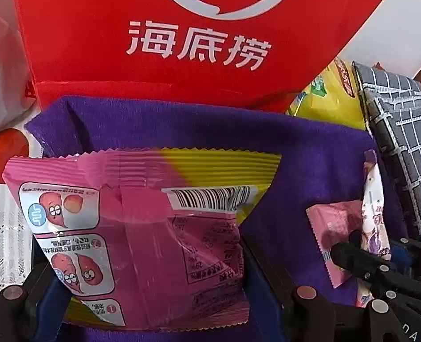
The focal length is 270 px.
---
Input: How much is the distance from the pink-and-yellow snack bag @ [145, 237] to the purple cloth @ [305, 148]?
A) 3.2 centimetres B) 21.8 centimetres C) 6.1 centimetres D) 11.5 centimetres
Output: B
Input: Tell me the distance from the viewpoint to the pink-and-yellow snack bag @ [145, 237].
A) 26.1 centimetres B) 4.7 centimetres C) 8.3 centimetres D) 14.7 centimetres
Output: C
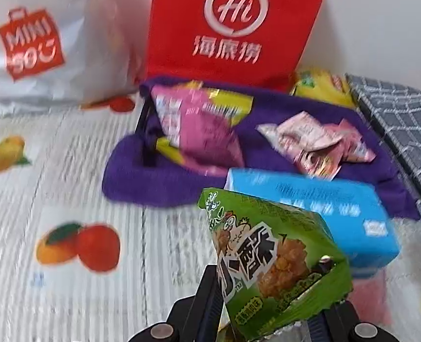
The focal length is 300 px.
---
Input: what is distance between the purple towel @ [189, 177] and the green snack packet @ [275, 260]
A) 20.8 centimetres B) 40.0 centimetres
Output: A
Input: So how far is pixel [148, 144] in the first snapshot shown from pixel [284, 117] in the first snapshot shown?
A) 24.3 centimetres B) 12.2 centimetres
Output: B
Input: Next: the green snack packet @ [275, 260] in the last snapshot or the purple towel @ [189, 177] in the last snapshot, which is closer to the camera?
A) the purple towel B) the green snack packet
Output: B
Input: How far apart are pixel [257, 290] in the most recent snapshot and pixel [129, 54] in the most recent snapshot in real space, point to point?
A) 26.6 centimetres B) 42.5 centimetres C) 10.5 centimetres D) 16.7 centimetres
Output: B
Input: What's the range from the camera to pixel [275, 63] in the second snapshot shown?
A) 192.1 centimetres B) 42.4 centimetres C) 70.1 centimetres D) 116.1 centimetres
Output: B
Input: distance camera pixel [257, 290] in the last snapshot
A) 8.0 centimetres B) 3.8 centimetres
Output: A
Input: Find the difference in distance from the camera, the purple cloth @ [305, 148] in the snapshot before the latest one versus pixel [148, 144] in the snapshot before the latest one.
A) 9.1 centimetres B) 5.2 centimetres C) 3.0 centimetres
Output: B
